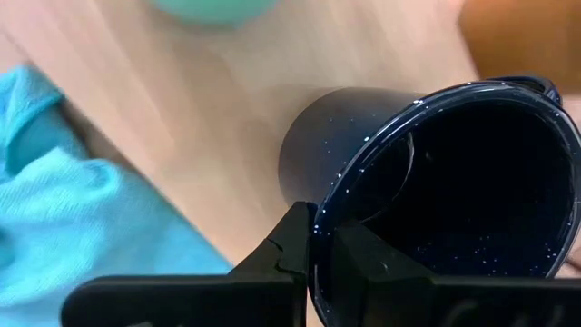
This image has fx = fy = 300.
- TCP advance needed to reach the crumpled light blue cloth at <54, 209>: 39 millimetres
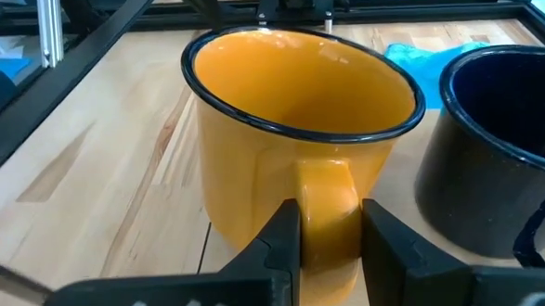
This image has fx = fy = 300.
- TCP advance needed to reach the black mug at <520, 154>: 24 millimetres
